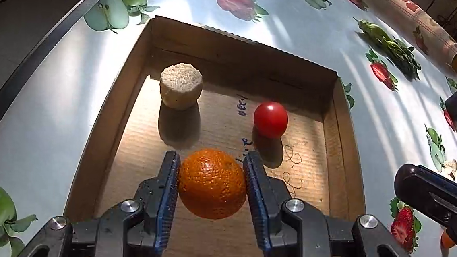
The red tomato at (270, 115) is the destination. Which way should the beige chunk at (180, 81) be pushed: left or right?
Right
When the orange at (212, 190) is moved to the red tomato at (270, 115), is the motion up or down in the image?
Up
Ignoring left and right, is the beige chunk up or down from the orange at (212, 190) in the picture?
Up
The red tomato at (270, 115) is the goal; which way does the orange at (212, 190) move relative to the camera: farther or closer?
Farther
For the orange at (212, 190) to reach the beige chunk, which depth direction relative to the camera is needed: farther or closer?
Farther
